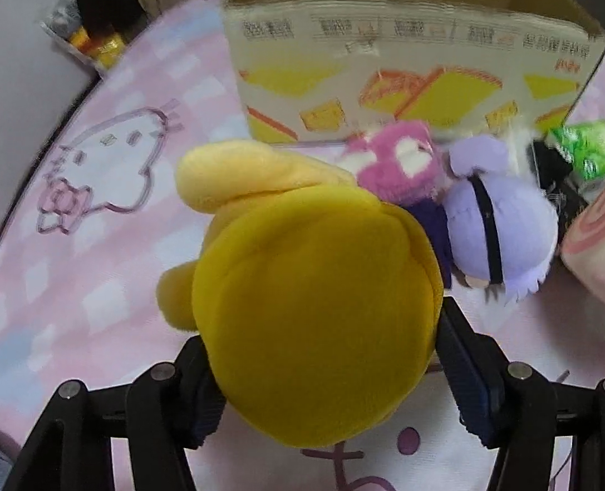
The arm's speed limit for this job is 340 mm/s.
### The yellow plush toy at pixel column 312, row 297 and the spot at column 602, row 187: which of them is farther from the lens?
the spot at column 602, row 187

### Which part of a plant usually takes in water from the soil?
The roots

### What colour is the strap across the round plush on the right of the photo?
Black

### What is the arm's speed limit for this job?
340 mm/s

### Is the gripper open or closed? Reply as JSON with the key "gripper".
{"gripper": "open"}

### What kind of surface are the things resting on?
A tabletop with a checked, cartoon-patterned cover

